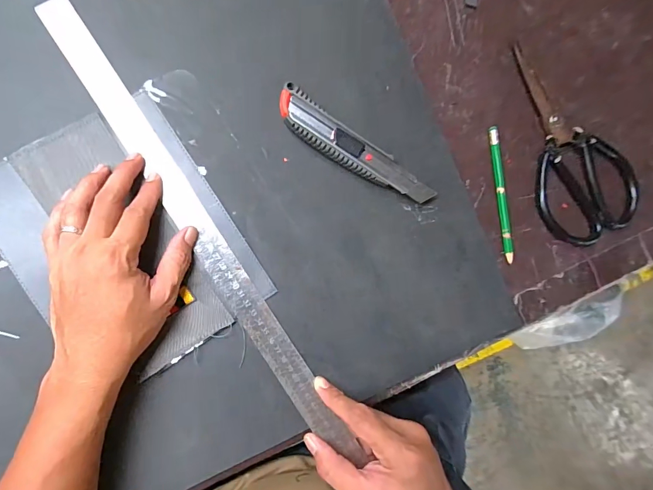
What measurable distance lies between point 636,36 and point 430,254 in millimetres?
351

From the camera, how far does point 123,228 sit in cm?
26.6

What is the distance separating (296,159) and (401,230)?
0.403ft

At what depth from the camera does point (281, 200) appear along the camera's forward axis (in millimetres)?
340

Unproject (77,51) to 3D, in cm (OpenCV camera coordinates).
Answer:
(-22.1, -17.2, 30.5)

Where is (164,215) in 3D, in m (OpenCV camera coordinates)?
(-0.144, -0.026, 0.312)

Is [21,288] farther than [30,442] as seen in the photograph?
Yes

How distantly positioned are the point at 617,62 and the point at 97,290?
0.589 m

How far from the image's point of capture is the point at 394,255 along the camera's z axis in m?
0.368

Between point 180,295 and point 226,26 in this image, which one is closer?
point 180,295

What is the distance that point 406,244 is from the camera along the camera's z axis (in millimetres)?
371

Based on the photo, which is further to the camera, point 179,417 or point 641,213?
point 641,213

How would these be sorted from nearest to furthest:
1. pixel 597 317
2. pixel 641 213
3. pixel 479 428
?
pixel 641 213 < pixel 597 317 < pixel 479 428

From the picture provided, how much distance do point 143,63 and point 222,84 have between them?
73mm

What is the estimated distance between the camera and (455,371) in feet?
1.777

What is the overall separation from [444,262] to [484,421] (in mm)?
1132

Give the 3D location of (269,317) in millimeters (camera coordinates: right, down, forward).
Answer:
(-52, 65, 328)

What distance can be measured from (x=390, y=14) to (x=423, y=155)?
0.148 m

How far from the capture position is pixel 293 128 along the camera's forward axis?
33.9 centimetres

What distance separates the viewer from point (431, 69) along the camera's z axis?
39.4 cm

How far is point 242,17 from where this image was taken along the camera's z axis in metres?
0.348

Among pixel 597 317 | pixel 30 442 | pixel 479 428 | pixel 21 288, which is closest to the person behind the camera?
pixel 30 442

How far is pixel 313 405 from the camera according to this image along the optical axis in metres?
0.332
